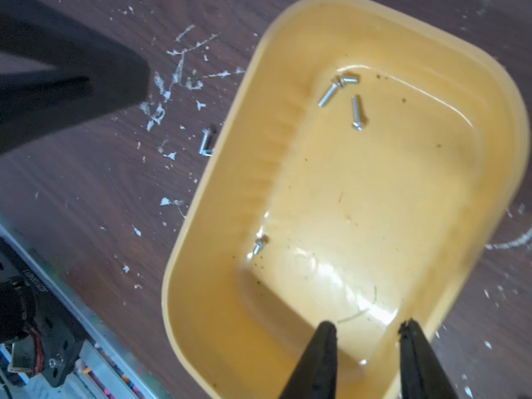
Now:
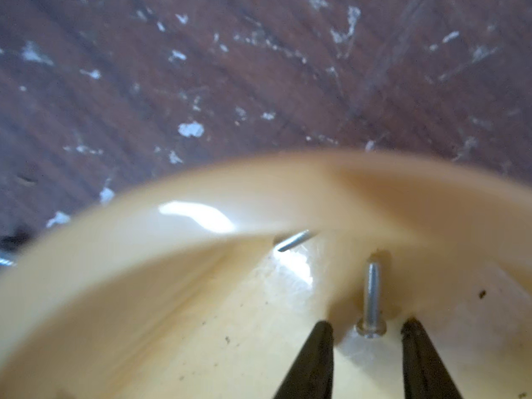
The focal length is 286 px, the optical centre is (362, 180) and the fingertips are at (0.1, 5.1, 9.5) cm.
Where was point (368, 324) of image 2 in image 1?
[356, 123]
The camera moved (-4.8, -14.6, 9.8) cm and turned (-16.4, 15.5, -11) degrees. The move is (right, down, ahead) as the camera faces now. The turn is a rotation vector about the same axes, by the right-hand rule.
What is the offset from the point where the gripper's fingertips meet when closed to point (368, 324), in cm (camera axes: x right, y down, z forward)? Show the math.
Same point in image 1: (356, 123)
Lens distortion: small
Without the rotation = (356, 123) rotated by (16.4, -15.5, 11) degrees = (293, 17)
Disparity in y = 17 - 324 = -307 px
Pixels from centre = 17 - 180 = -163 px
Depth = (focal length * move down - pixels from centre * move ahead) / disparity = (286 * (-14.6) - (-163) * 9.8) / (-307) = (-4175.6 - (-1597.4)) / (-307) = -2578.2 / (-307) = 8.4 cm
Right of the camera ≈ 0.2 cm
Down from the camera ≈ 4.0 cm
From the fingertips = (right, down, depth) - fingertips = (0.2, 4.0, 8.4) - (0.1, 5.1, 9.5) = (0.1, -1.1, -1.1) cm
Is that point where the fingertips would close? maybe
